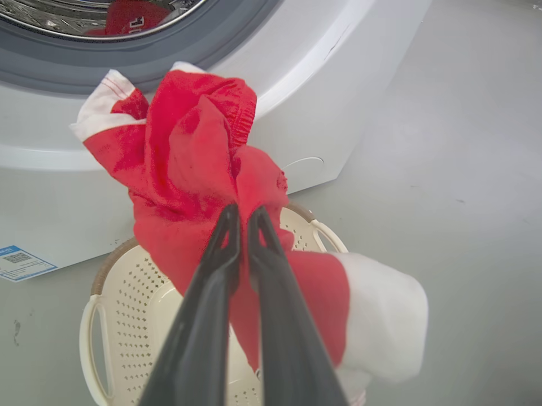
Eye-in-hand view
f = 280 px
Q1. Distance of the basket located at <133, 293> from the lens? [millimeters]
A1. 389

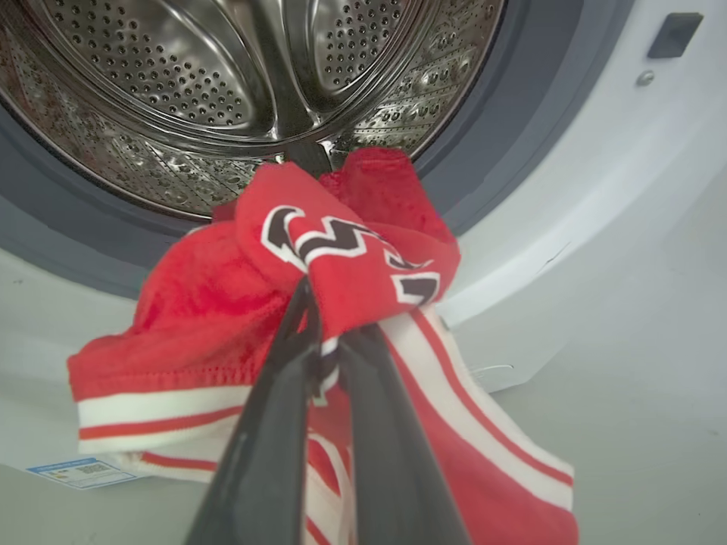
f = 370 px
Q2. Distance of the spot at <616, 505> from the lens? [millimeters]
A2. 481

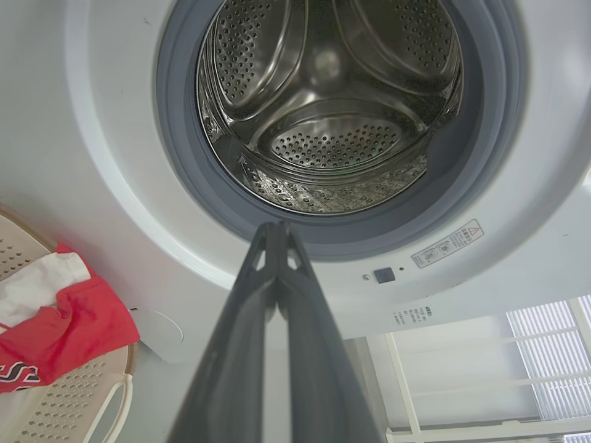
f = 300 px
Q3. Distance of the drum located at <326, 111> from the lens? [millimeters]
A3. 676

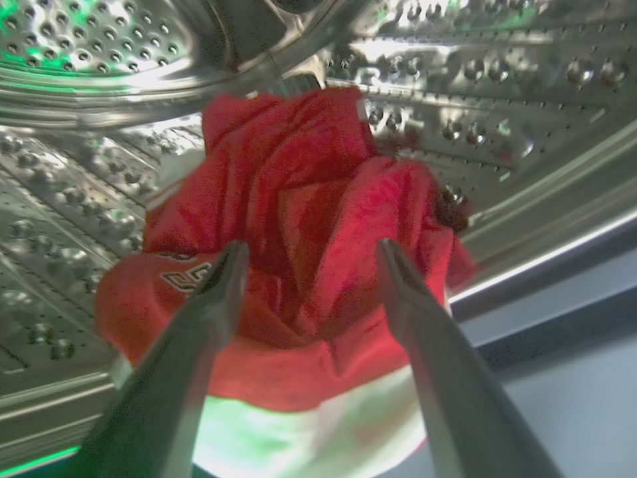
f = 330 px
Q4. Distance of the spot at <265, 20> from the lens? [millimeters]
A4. 316

